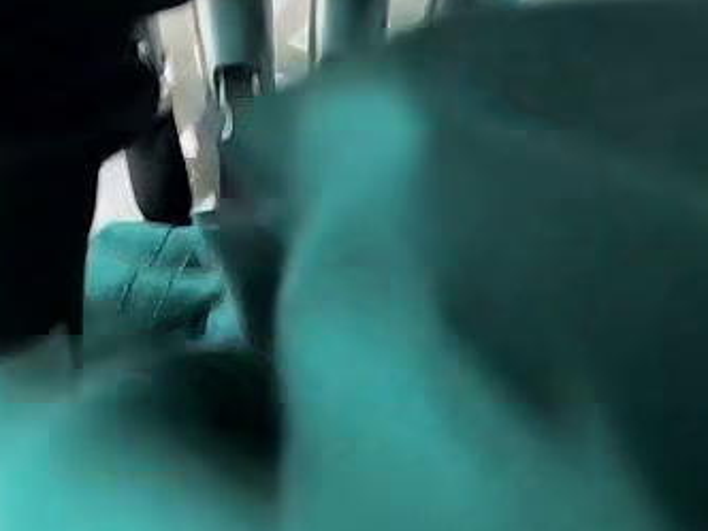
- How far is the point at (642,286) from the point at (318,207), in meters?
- Somewhere around 0.033 meters.
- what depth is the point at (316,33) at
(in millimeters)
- That's 116 millimeters.
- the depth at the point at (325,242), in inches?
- Close to 2.7 inches.
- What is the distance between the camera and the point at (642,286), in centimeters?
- Somewhere near 6.7 centimeters.
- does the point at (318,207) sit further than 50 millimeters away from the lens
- Yes.
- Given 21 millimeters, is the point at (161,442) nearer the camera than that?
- No.
